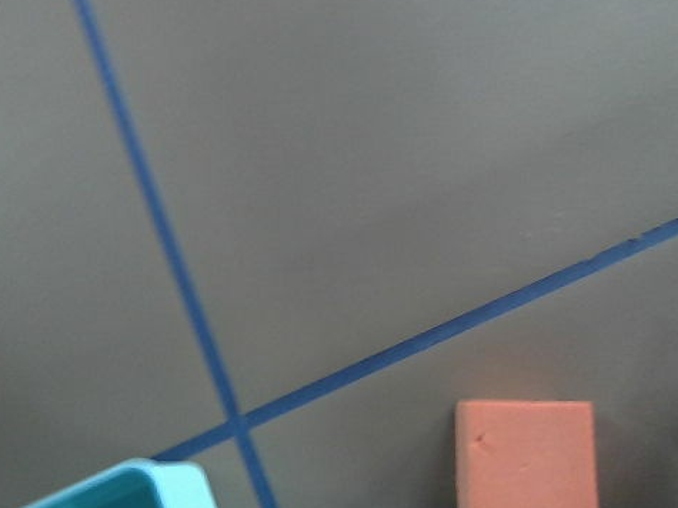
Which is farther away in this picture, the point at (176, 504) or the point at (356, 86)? Looks like the point at (356, 86).
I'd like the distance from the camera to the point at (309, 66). 44.8 centimeters, roughly.
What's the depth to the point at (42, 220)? The depth is 43.7 centimeters.
